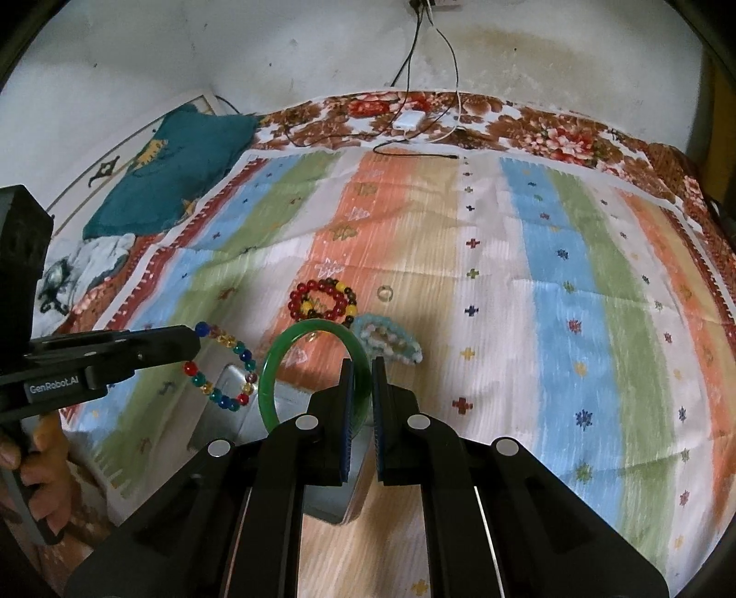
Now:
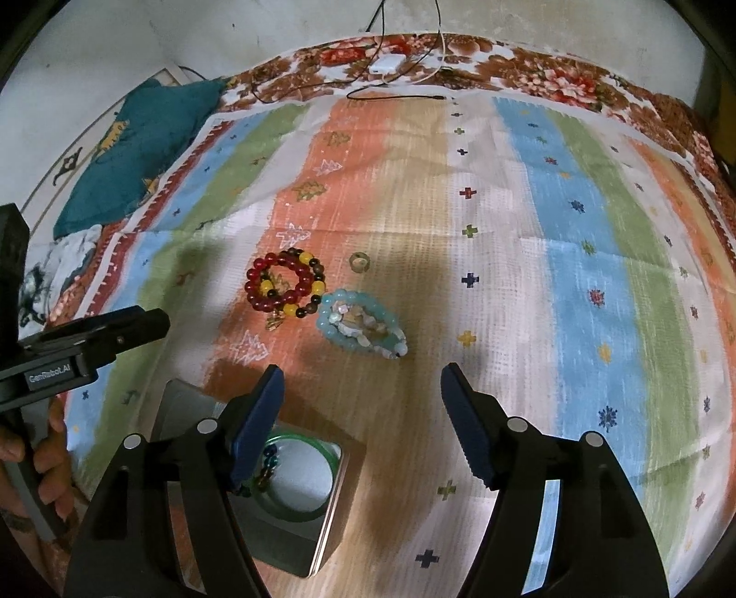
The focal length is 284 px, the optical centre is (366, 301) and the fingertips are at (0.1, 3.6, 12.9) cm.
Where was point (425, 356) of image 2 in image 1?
[435, 365]
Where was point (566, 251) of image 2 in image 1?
[550, 290]
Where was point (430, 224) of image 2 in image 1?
[442, 267]
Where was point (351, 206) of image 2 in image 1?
[378, 248]
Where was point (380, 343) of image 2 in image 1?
[401, 353]
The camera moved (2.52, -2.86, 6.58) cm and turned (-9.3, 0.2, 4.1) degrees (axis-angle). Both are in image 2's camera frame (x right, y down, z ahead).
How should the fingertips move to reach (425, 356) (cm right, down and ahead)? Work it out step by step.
Match in image 1: (435, 365)
Lens distortion: small
With the camera's turn undone = (435, 365) rotated by (9.3, -0.2, -4.1) degrees = (435, 313)
Disparity in y = 313 − 356 = -43 px
Pixels from centre = 313 − 301 = 12 px
Depth = (focal length × move down − pixels from centre × move ahead) ÷ disparity = (284 × (-2.86) − 12 × 6.58) ÷ (-43) = (-812.24 − 78.96) ÷ (-43) = -891.2 ÷ (-43) = 20.7 cm
Right of the camera = (x − centre x) × depth ÷ focal length = (425 − 366) × 20.7 ÷ 284 = 4.3 cm
Down from the camera = (y − centre y) × depth ÷ focal length = (356 − 301) × 20.7 ÷ 284 = 4.0 cm
Offset = (right, down, depth) − fingertips = (4.3, 4.0, 20.7) − (0.1, 3.6, 12.9) = (4.2, 0.4, 7.8) cm
Would the fingertips close on that exact spot? no
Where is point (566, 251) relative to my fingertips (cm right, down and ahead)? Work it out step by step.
Match in image 1: (550, 290)
Lens distortion: too large to triangulate
Depth ≈ 23.3 cm
Right of the camera ≈ 20.4 cm
Down from the camera ≈ -5.1 cm
Offset = (right, down, depth) − fingertips = (20.4, -5.1, 23.3) − (0.1, 3.6, 12.9) = (20.3, -8.7, 10.4) cm
Would the fingertips close on that exact spot? no
